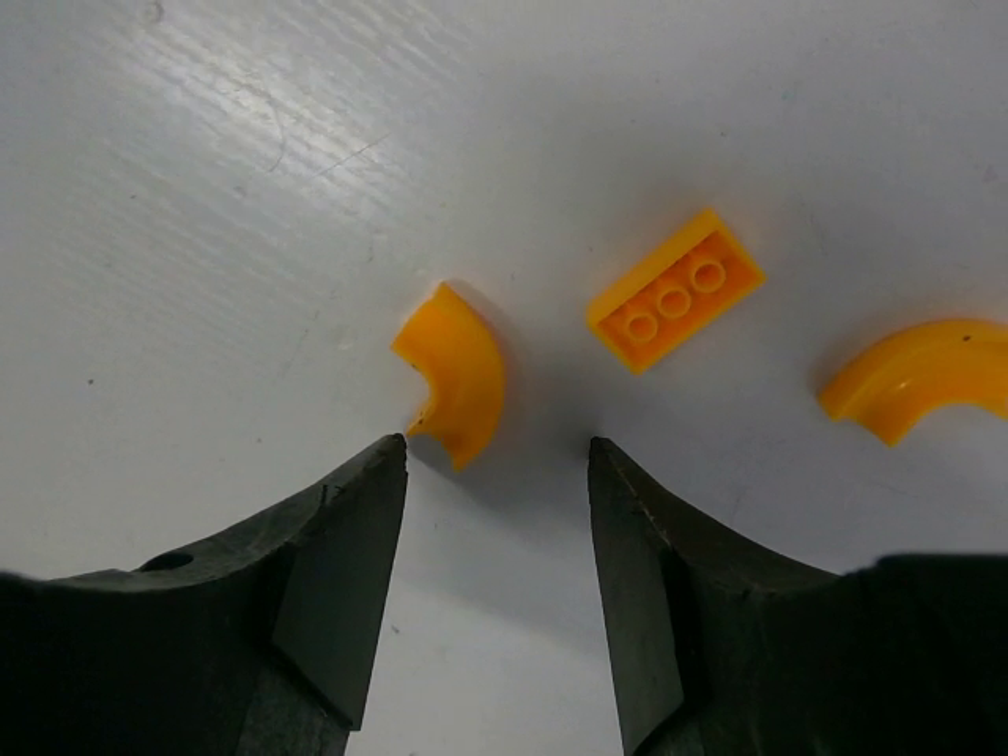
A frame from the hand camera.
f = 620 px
Question: After turning the printed photo 360 degrees, which side of the curved orange lego at <446, 339> is the small orange block at <701, 271> on, left or right?
Answer: right

Question: Shifting the curved orange lego at <446, 339> which way, right or left in the camera view, would widen the horizontal gap between it and the small orange block at <701, 271>?
Answer: left

